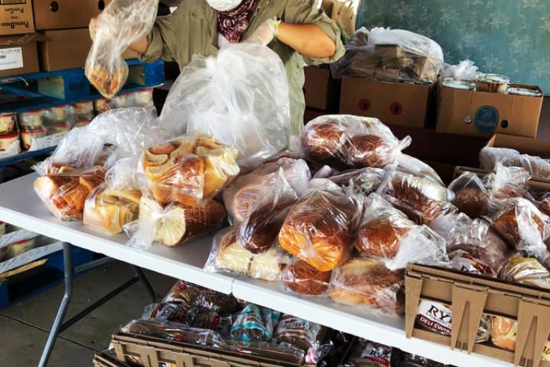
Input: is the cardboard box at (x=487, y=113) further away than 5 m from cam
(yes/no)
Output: no
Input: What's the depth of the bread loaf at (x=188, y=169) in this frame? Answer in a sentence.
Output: The distance from the camera to the bread loaf at (x=188, y=169) is 2.20 m.
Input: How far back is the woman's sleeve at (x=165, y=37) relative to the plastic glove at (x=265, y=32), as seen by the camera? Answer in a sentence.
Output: The extra depth of the woman's sleeve at (x=165, y=37) over the plastic glove at (x=265, y=32) is 0.51 m.
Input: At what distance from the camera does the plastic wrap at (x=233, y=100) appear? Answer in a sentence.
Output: The camera is separated from the plastic wrap at (x=233, y=100) by 2.44 m.
